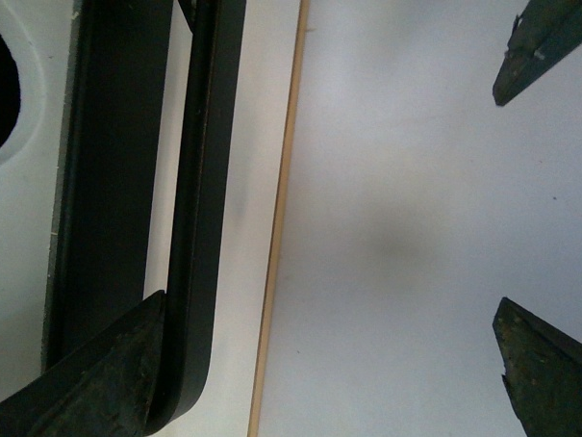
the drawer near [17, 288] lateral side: left
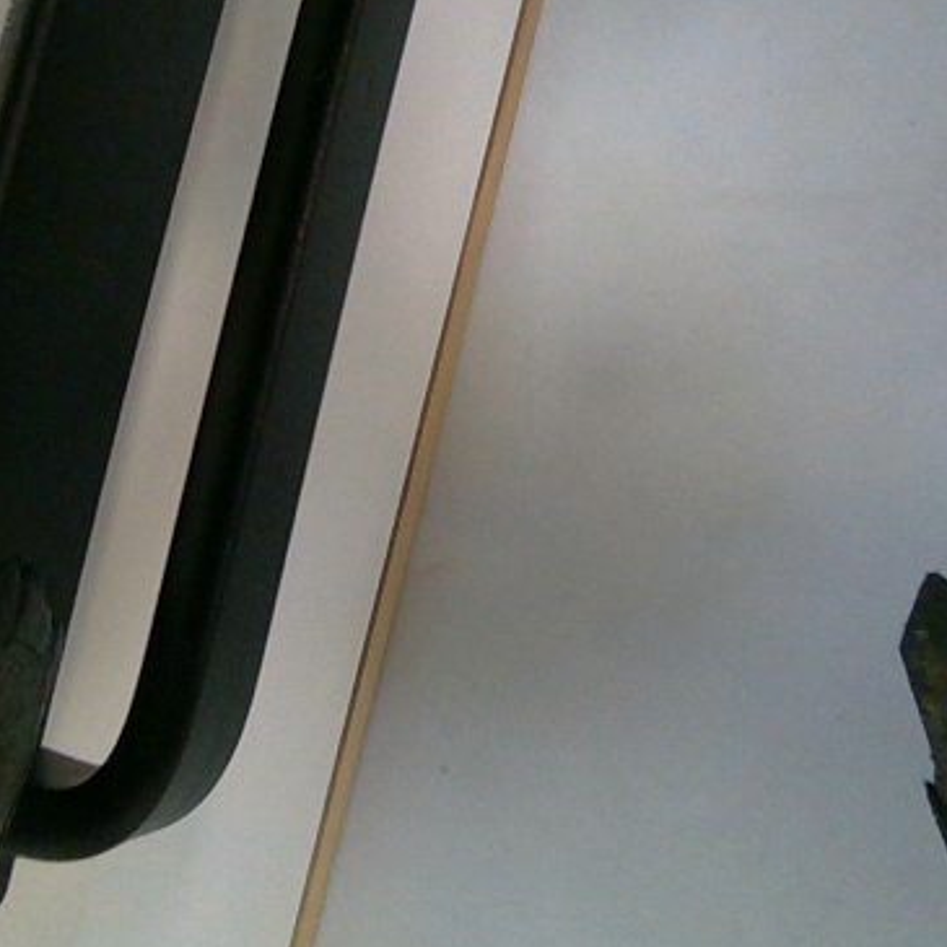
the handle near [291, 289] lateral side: left
